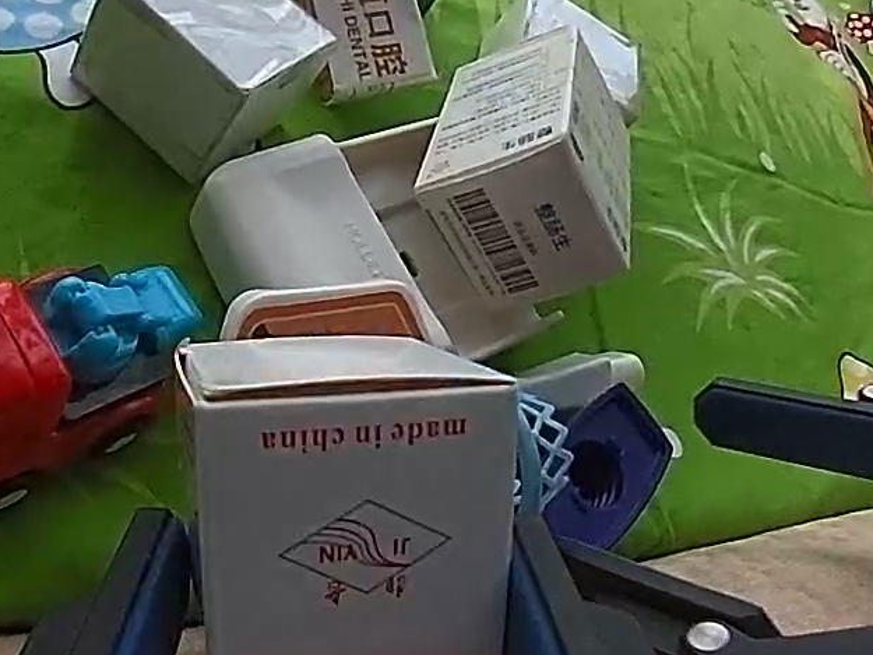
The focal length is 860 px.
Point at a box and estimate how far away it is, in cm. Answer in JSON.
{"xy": [352, 464], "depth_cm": 9.9}
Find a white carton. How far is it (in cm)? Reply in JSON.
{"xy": [524, 180], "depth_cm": 18.6}
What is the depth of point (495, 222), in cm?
19.5
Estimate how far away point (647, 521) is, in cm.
21.5
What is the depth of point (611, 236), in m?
0.191
